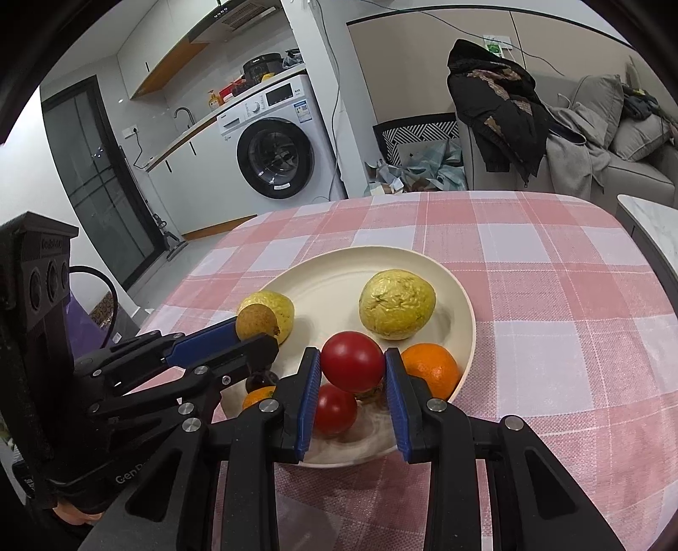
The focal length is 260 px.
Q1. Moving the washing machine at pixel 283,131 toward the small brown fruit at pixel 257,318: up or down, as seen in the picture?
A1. Down

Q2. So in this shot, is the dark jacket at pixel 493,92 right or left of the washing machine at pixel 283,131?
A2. Right

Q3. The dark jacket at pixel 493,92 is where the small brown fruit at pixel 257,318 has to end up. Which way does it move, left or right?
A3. Right

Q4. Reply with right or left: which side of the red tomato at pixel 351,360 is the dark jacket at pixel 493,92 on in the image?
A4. Right

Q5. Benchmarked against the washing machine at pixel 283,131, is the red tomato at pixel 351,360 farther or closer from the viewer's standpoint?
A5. Closer

